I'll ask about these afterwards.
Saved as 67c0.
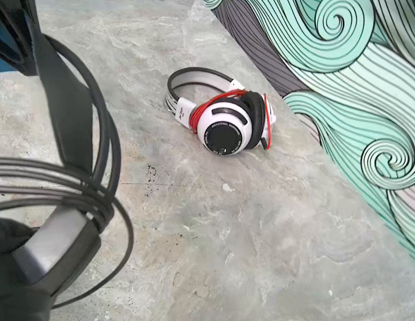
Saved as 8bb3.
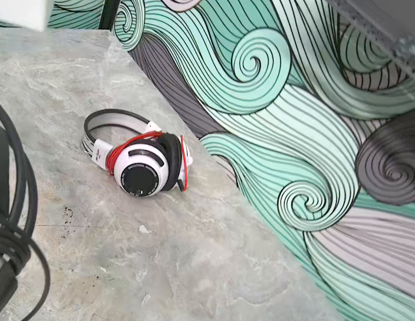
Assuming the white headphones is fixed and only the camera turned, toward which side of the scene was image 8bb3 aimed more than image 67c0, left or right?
right

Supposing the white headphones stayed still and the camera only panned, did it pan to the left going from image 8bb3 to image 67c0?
yes

